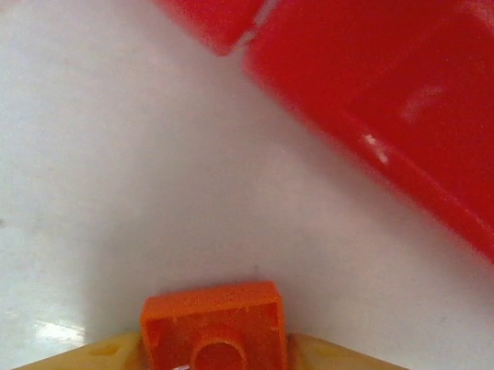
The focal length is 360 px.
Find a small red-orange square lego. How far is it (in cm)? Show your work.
Pixel: (215, 341)
Opposite edges: (150, 366), (286, 346)
Size in the image = √((286 − 150)² + (366 − 346)²) = 137 px
Real size ≈ 3.2 cm
Distance = focal length × real size ÷ size in the image = 360 × 3.2 ÷ 137 = 8.4 cm
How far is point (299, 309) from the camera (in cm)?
9.5
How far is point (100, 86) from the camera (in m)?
0.081
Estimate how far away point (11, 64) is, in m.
0.079
